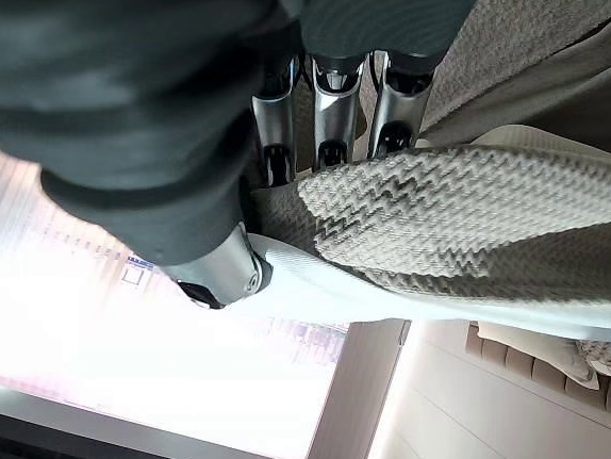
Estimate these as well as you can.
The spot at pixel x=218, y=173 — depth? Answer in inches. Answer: ~2.6in
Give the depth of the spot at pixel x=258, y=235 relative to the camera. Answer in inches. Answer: ~3.8in
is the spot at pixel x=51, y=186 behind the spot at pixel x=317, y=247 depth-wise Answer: nope
